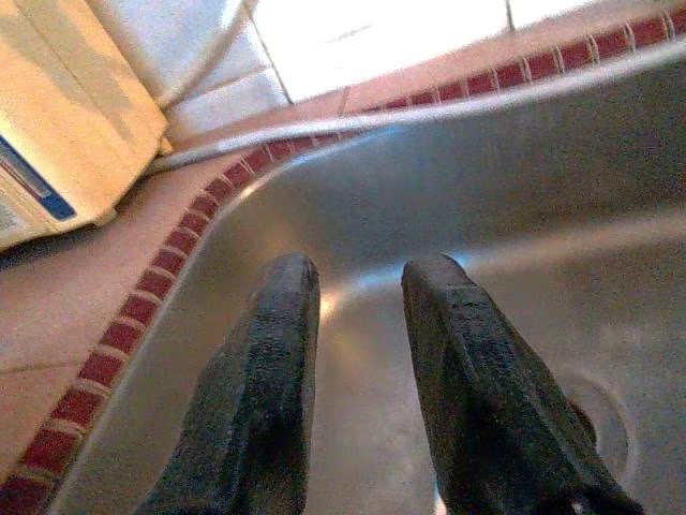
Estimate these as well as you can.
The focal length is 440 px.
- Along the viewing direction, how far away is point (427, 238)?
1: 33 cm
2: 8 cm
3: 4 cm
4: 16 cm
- 1: 33 cm
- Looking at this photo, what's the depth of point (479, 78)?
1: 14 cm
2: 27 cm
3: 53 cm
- 2: 27 cm
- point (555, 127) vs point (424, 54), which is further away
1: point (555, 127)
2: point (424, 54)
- 2: point (424, 54)
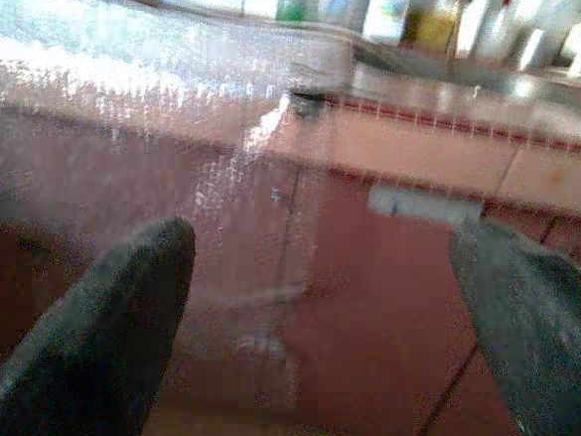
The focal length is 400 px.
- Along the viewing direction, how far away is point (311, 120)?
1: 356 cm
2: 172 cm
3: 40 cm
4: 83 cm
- 3: 40 cm
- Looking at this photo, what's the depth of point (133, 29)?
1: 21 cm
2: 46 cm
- 2: 46 cm
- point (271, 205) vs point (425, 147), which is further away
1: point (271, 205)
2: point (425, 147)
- 1: point (271, 205)
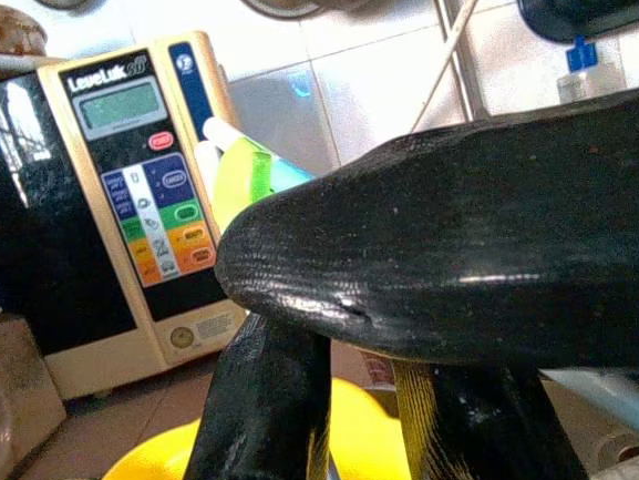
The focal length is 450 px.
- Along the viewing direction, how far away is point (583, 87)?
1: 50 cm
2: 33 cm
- 1: 50 cm
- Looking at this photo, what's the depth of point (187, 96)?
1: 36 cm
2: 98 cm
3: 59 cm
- 1: 36 cm
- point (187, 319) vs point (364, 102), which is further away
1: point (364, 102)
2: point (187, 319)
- 1: point (364, 102)
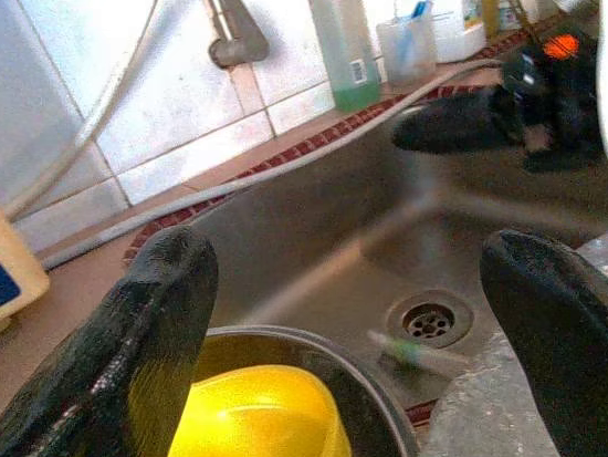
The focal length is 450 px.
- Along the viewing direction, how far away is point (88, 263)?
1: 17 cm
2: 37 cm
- 2: 37 cm
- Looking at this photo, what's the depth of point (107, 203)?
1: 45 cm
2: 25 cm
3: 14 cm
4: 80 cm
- 1: 45 cm
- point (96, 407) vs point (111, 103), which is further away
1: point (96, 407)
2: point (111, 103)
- 2: point (111, 103)
